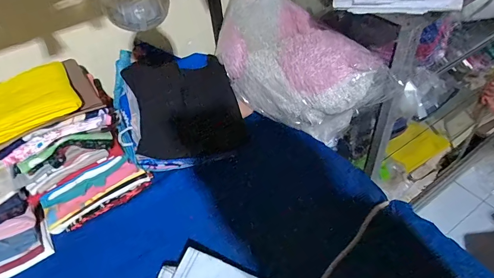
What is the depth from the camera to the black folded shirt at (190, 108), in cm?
74.8
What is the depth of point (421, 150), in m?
1.363
